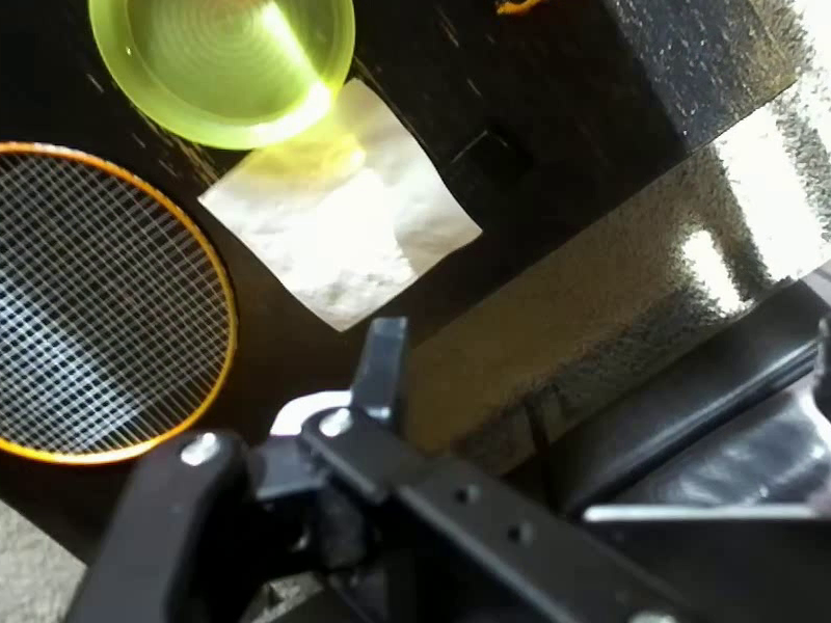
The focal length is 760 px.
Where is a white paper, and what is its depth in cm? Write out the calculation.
Position in the image: (343, 228)
Opposite edges: (266, 266), (423, 152)
Size in pixels = √((423 − 266)² + (266 − 152)²) = 194 px
Real size ≈ 16.4 cm
Depth = focal length × real size / size in pixels = 760 × 16.4 / 194 = 64.2 cm
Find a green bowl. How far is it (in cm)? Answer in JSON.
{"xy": [221, 10], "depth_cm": 55.6}
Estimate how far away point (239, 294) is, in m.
0.652
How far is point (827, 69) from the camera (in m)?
0.997
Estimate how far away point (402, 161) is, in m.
0.608
